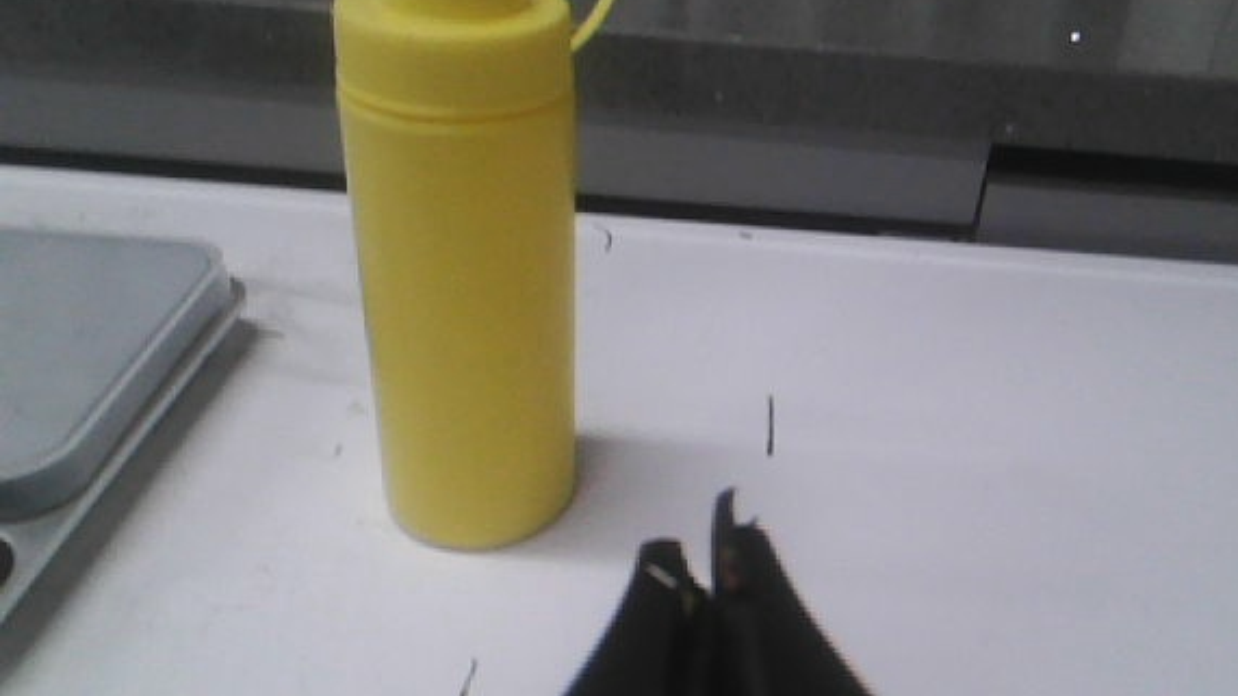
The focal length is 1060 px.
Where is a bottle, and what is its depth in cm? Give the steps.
Location: (456, 59)
Edge pixels: (349, 195), (573, 186)
Apparent span = √((573 − 349)² + (195 − 186)²) = 224 px
Real span ≈ 5.9 cm
Distance = focal length × real span / apparent span = 1060 × 5.9 / 224 = 27.9 cm
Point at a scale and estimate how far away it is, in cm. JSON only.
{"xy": [113, 319], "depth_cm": 37.3}
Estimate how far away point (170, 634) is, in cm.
30.5
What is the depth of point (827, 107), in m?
0.504
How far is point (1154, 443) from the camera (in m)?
0.409
